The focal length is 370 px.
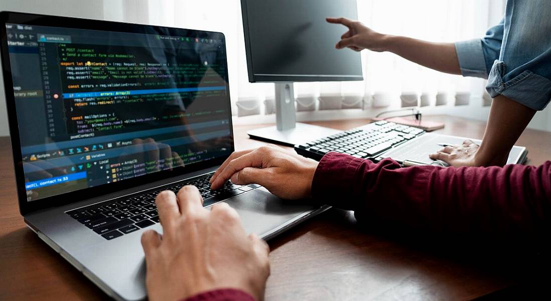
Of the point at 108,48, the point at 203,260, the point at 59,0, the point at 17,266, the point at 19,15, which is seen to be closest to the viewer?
the point at 203,260

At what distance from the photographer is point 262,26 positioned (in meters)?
1.00

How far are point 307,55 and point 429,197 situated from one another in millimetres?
755

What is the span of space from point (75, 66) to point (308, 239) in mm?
432

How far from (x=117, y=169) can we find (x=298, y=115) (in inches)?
39.8

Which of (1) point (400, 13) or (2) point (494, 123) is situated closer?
(2) point (494, 123)

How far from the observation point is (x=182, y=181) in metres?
0.67

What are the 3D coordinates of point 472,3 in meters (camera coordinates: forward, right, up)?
(1.75, 0.93, 0.69)

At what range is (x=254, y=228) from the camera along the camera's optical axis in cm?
48

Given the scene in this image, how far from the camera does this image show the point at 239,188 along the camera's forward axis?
63cm

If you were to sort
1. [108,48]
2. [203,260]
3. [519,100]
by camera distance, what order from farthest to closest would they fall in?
[519,100]
[108,48]
[203,260]

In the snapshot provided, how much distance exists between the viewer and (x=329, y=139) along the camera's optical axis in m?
0.92

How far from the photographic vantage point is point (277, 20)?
1.03m

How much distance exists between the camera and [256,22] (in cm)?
98

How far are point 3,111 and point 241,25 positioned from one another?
793mm

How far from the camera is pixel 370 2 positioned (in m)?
1.55

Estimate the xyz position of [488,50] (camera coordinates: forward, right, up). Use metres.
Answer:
(1.06, 0.61, 0.29)

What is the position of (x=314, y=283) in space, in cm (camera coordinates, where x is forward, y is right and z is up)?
(39, 4, -14)

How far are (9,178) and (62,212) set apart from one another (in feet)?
1.12

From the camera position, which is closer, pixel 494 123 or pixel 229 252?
pixel 229 252

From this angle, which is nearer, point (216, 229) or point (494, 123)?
point (216, 229)

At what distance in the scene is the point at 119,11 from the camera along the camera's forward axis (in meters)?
1.17

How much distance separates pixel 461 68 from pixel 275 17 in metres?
0.60
